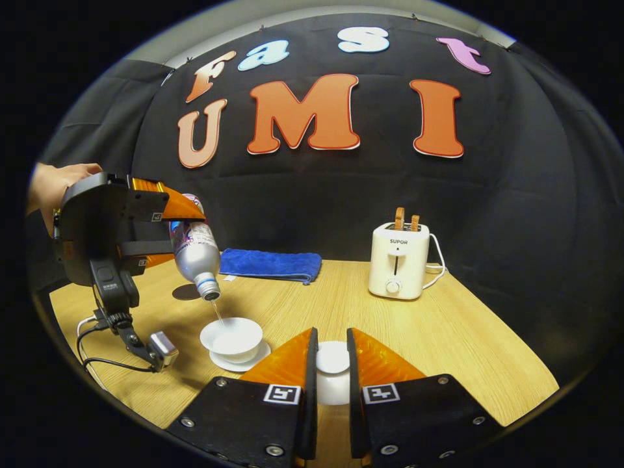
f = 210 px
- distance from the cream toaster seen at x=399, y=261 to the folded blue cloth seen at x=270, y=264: 38.5 cm
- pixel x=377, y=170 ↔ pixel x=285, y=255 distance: 42.9 cm
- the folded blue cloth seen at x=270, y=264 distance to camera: 62.1 cm
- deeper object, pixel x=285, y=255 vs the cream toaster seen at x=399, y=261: Pixel x=285, y=255
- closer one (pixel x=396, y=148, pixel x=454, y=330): Pixel x=454, y=330
